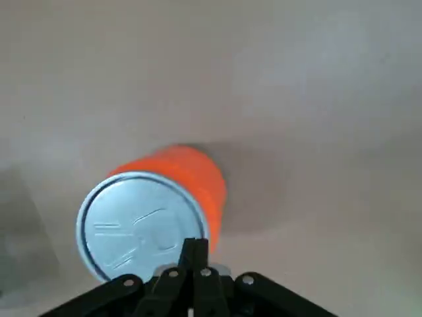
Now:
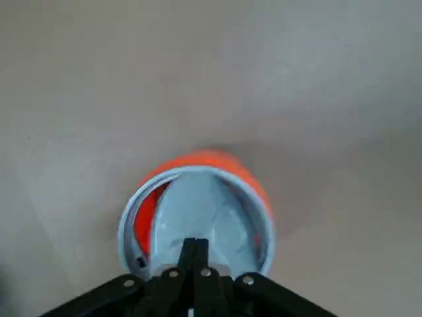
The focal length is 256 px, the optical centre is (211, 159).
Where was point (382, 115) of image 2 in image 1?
[363, 130]
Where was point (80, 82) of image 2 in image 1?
[73, 69]
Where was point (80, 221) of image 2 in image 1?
[67, 199]
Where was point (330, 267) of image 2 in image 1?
[294, 268]
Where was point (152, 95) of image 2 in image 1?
[139, 88]
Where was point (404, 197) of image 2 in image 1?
[374, 212]
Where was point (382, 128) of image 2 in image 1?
[361, 142]
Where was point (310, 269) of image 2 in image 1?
[274, 268]
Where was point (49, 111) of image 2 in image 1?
[44, 95]
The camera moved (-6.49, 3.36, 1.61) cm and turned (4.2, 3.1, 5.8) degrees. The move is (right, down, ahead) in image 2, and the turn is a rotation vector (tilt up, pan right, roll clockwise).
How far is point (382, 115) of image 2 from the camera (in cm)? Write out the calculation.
In image 1: (363, 130)
Lens distortion: small
With the camera's turn undone = (363, 130) rotated by (-4.2, -3.1, -5.8) degrees = (341, 135)
Shift in x = 341 - 382 = -41 px
Pixels from centre = 341 - 211 = 130 px
Depth = (focal length * move right - pixels from centre * move ahead) / shift = (256 * (-6.49) - 130 * 1.61) / (-41) = (-1661.44 - 209.3) / (-41) = -1870.74 / (-41) = 45.6 cm
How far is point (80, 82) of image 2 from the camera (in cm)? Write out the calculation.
In image 1: (73, 69)
Lens distortion: small
With the camera's turn undone = (73, 69) rotated by (-4.2, -3.1, -5.8) degrees = (50, 102)
Shift in x = 50 - 80 = -30 px
Pixels from centre = 50 - 211 = -161 px
Depth = (focal length * move right - pixels from centre * move ahead) / shift = (256 * (-6.49) - (-161) * 1.61) / (-30) = (-1661.44 - (-259.21)) / (-30) = -1402.23 / (-30) = 46.7 cm
